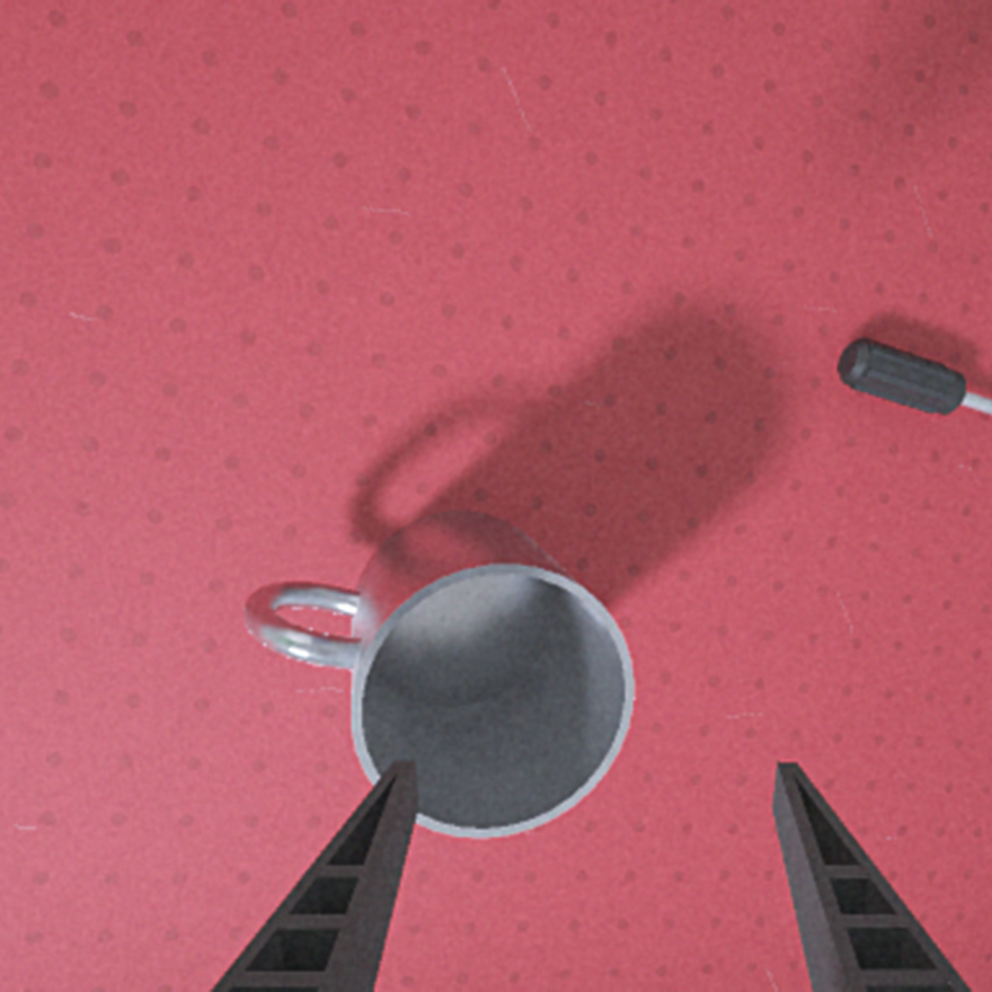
| hand move to the screwdriver (centimeters) | right by 14.0, up by 1.6, forward by 24.4 |
| end-effector offset to pixel (453, 941) (centimeters) | left by 6.7, down by 21.5, forward by 14.8 |
| TCP lateral offset to the mug (centimeters) | left by 5.7 |
| the mug depth (centimeters) | 37.0 |
| end effector lateral offset to pixel (437, 691) (centimeters) | left by 6.9 |
